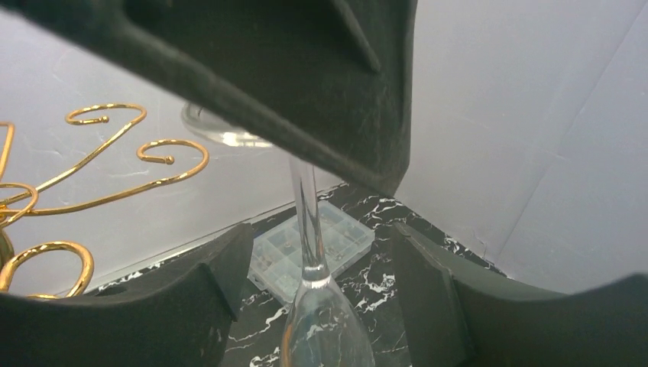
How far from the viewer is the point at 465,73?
1.762 feet

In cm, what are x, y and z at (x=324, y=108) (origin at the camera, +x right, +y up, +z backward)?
(0.0, 1.5, -6.2)

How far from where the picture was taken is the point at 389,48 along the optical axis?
0.223 ft

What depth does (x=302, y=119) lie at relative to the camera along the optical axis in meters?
0.06

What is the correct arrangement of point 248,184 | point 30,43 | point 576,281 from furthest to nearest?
point 248,184 > point 576,281 > point 30,43

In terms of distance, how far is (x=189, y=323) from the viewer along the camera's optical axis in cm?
8.2

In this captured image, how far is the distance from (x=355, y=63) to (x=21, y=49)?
505 millimetres

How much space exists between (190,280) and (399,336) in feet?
1.50

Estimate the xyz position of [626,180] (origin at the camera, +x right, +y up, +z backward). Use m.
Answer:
(0.380, 0.009, -0.413)

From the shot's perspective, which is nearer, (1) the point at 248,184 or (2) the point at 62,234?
(2) the point at 62,234

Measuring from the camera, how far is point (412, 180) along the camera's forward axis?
69.6 cm

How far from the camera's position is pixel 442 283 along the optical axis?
8.4 cm

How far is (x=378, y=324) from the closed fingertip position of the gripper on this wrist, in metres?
0.40

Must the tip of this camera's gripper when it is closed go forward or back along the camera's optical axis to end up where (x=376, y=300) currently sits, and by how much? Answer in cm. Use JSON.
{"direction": "forward", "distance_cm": 37.2}

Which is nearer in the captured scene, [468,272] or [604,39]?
[468,272]

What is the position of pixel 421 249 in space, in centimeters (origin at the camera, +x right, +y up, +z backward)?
(3.1, -2.0, -10.5)

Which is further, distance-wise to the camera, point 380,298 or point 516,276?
point 516,276

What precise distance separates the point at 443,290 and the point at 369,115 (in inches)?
1.87

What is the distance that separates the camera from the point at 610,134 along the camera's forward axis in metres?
0.41

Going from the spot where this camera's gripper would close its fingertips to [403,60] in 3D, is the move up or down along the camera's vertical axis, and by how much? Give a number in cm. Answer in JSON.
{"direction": "up", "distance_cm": 4.5}

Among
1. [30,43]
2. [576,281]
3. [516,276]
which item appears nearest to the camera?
[30,43]

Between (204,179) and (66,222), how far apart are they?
8.67 inches

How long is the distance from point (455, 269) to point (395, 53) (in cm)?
5.7

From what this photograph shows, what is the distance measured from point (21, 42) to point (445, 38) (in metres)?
0.58

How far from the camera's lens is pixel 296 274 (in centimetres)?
50.9

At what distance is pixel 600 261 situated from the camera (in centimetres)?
46.0

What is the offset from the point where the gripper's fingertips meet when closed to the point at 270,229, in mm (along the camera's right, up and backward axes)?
(-98, -65, -493)
